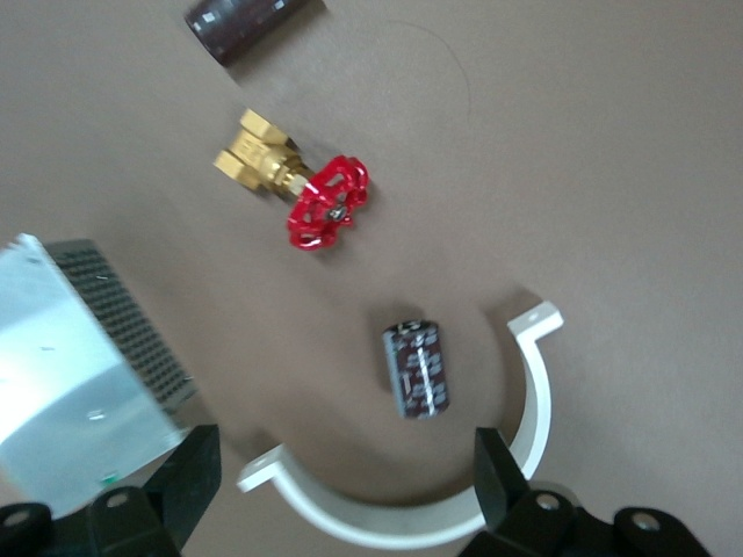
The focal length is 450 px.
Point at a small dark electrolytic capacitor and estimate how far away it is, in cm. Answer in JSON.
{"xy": [416, 368], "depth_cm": 23.6}
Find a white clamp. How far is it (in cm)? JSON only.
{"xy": [533, 435], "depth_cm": 24.0}
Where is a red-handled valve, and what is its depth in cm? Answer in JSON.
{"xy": [314, 196], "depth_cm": 19.9}
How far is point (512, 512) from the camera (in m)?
0.10
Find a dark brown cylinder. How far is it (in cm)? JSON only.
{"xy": [244, 23], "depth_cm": 21.6}
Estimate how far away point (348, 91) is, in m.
0.24
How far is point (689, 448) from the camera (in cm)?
26.1
